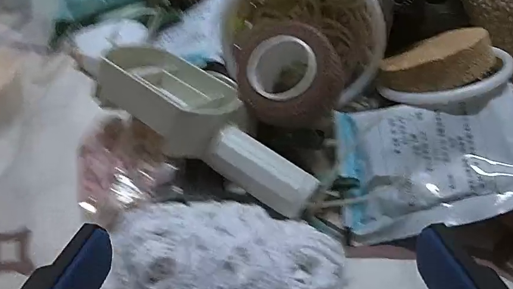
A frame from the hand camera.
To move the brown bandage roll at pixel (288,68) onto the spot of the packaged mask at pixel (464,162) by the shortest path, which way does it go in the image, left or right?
right
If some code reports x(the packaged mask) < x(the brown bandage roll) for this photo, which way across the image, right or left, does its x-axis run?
left
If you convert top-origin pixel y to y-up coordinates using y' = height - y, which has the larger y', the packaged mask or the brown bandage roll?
the brown bandage roll
